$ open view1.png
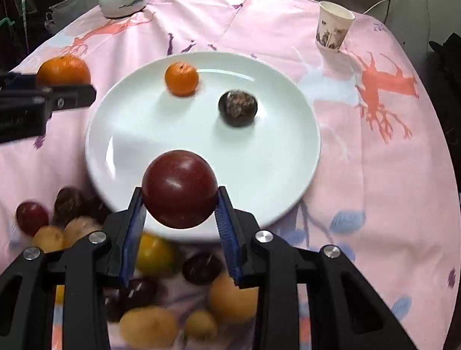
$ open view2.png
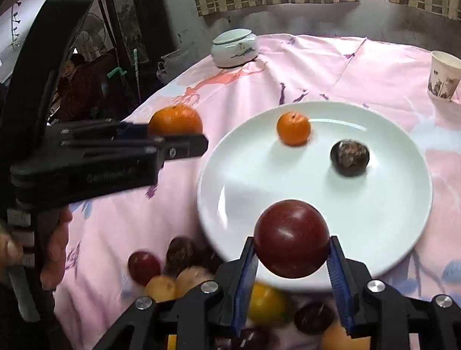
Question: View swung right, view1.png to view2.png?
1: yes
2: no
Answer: 2: no

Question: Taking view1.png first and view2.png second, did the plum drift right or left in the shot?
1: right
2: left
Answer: 1: right

